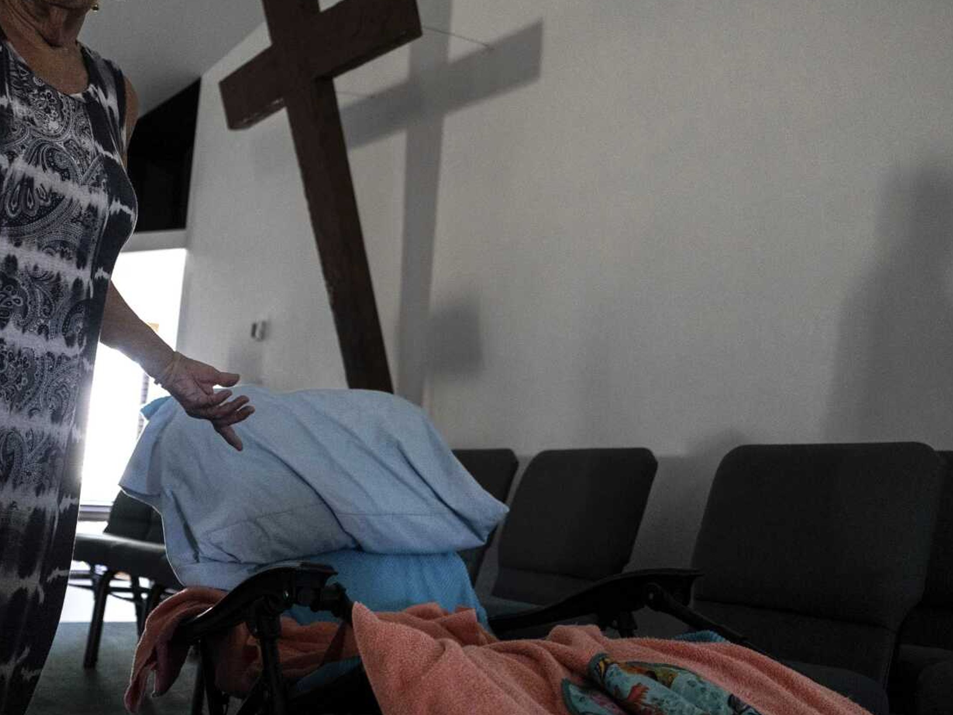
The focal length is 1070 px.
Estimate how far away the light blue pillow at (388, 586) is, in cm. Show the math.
Edges: (289, 612), (486, 613)
Real size ≈ 31.7 cm
Apparent size = √((486 − 289)² + (613 − 612)²) = 197 px
Depth = focal length × real size / apparent size = 1070 × 31.7 / 197 = 172.2 cm
